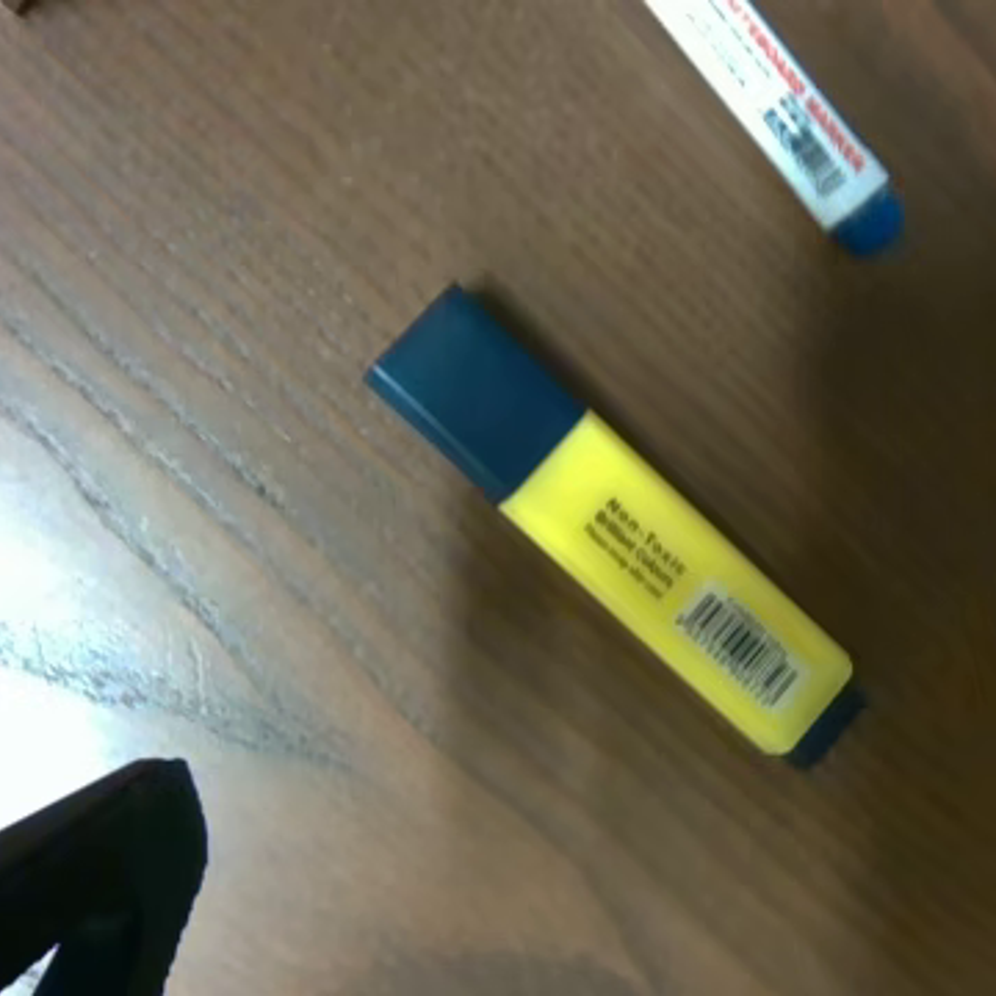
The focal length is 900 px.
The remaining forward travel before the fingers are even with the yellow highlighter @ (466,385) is 8cm.
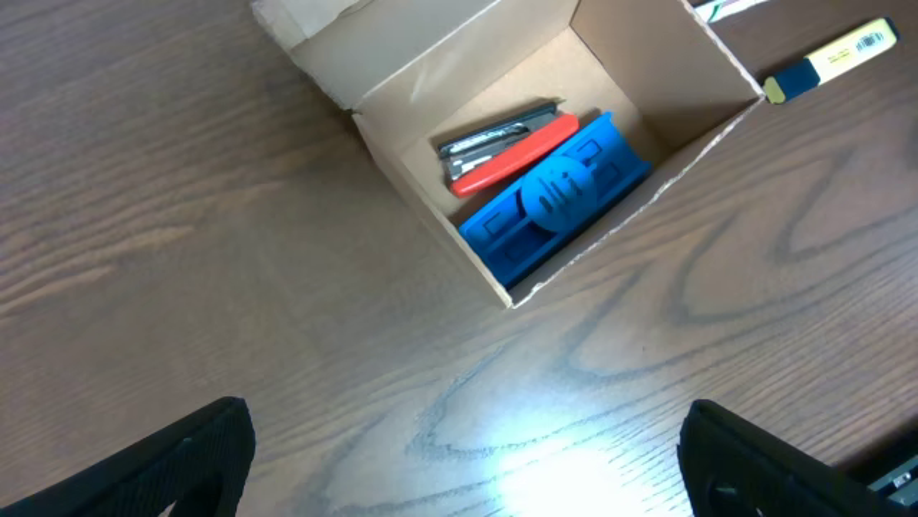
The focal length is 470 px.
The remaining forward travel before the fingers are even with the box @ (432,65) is 22cm.
